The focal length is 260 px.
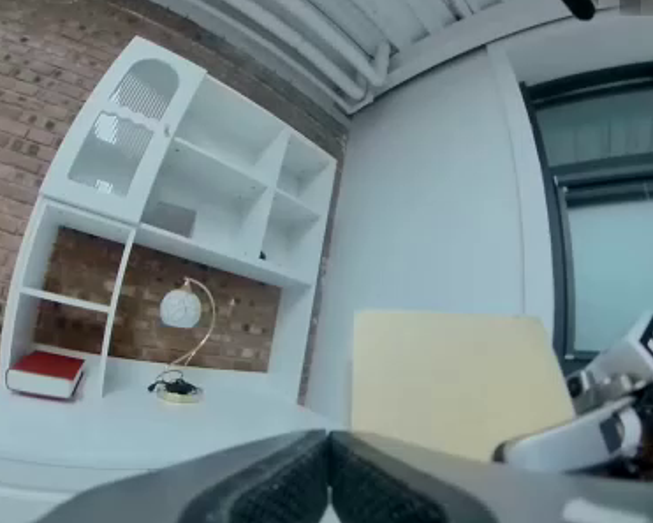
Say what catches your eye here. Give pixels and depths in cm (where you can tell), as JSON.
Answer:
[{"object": "round lamp", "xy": [178, 312], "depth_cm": 76.4}, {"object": "red book", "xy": [50, 372]}]

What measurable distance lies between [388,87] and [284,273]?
57.93 inches

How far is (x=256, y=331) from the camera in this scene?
1.239 metres

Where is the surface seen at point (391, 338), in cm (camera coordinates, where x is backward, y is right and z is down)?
(-15.4, 4.0, 4.7)

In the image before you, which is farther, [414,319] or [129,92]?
[129,92]

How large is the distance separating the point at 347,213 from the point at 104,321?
1.387 m

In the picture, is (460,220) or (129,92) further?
(460,220)

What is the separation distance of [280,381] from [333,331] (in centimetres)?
43.5

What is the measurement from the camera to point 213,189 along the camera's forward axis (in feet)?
3.598

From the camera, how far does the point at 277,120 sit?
1105 millimetres

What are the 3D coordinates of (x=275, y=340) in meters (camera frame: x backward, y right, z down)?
(-1.225, -0.248, 0.380)

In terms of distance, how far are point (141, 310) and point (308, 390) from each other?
982mm

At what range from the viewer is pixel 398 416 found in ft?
0.395

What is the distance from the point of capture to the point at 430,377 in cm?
13.6

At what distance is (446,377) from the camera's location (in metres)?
0.136

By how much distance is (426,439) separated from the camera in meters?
0.112

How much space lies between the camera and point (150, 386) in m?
0.727

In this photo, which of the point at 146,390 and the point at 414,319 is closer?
the point at 414,319
